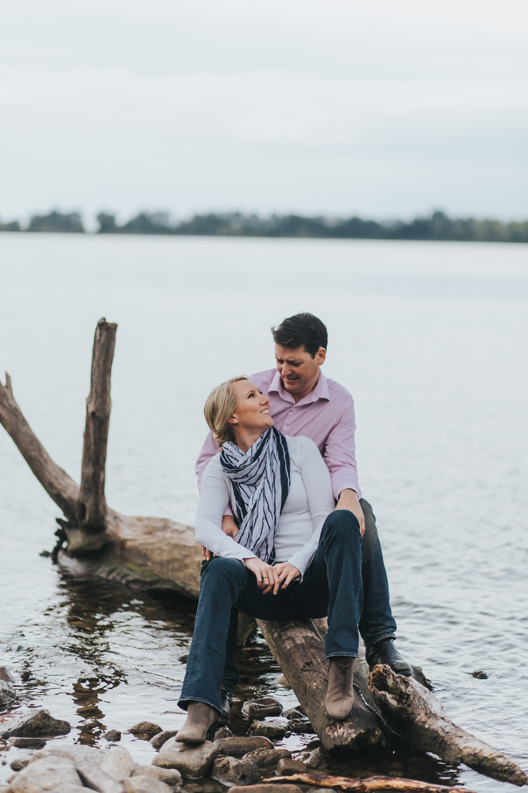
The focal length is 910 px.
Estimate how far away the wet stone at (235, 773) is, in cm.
425.0
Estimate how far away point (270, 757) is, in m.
4.457
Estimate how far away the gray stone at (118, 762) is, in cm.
408.6
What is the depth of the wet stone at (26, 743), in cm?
458.2
